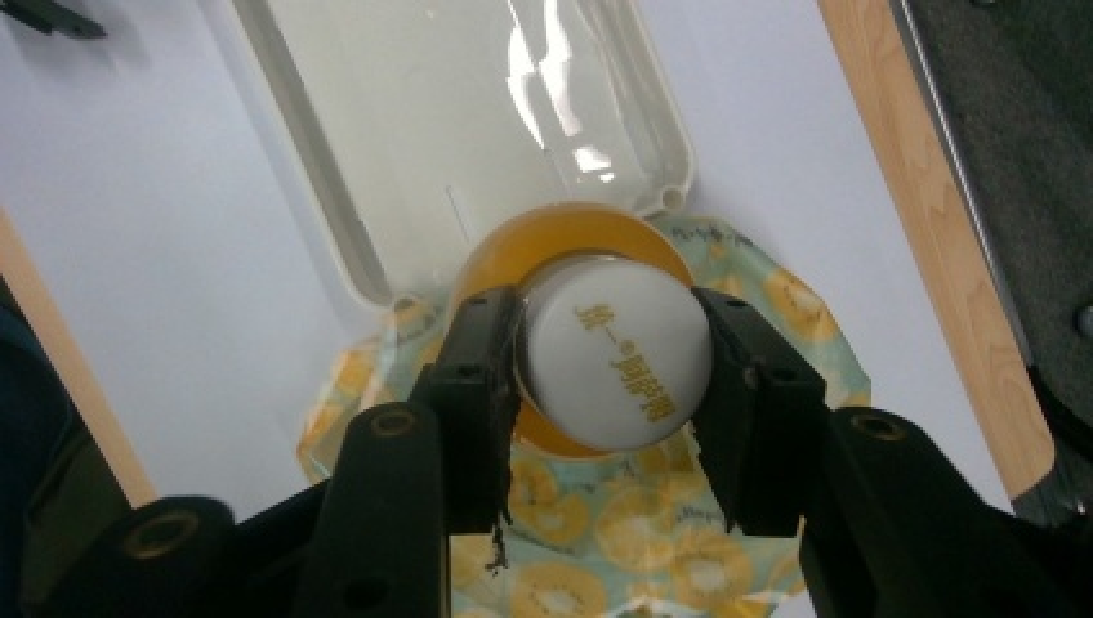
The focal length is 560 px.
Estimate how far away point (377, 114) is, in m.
0.323
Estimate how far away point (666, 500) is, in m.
0.287
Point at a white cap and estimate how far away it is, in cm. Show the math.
Location: (617, 348)
Edges: (519, 354), (710, 354)
Apparent size = 710 - 519 = 191 px
Real size ≈ 3.2 cm
Distance from the camera = focal length · real size / apparent size = 560 · 3.2 / 191 = 9.4 cm
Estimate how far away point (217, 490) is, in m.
0.313
